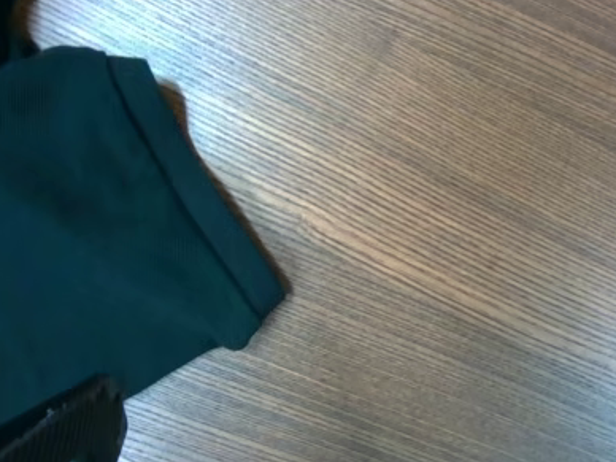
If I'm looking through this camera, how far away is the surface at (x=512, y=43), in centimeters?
Close to 22.8 cm.
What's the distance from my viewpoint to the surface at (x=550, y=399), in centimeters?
About 23.2 cm.
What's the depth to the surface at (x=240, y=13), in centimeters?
23.0 cm.
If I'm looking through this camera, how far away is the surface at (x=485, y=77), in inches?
Its depth is about 9.0 in.
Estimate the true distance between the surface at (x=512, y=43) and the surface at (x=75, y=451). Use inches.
That's roughly 9.0 in.
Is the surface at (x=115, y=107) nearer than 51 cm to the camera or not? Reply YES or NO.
YES
